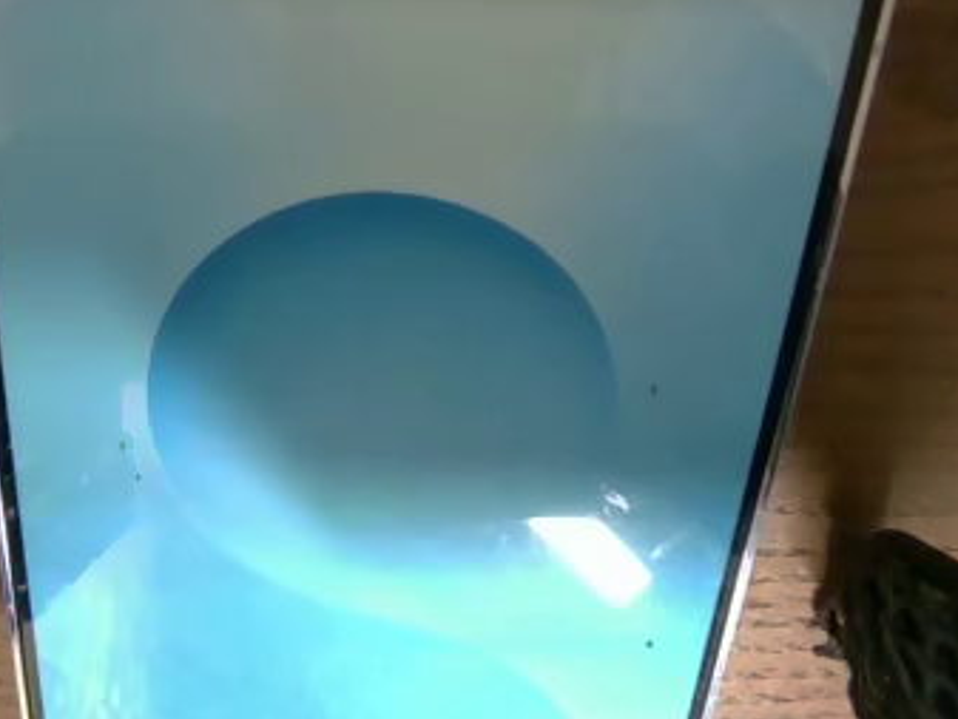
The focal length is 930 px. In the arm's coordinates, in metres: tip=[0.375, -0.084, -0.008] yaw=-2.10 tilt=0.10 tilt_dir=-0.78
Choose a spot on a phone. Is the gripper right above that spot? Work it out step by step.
Phone: pixel (407, 89)
Going straight down, the gripper lands at: (390, 583)
Gap right in the image ~ 0.001 m
Gap up in the image ~ 0.052 m
Image right, in the arm's axes = (cos(yaw), sin(yaw)) = (cos(-2.10), sin(-2.10)) = (-0.505, -0.863)
Image up, in the arm's axes = (-sin(yaw), cos(yaw)) = (0.863, -0.505)
Move = gap right * image right + gap up * image up = 0.001 * (-0.505, -0.863) + 0.052 * (0.863, -0.505) = (0.044, -0.027) m
Target = tip + move = (0.375, -0.084) + (0.044, -0.027) = (0.419, -0.111) m
Length of the move = sqrt(0.044**2 + (-0.027)**2) = 0.052 m
Lined up (within 0.02 m)? 0.052 >= 0.02, so no
